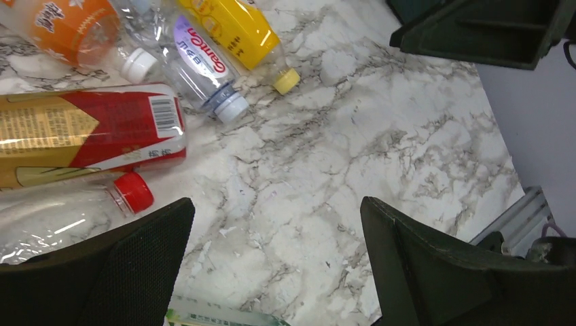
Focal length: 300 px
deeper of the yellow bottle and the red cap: The yellow bottle
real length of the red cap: 3.0 cm
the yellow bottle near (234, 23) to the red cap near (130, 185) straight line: 18.4 cm
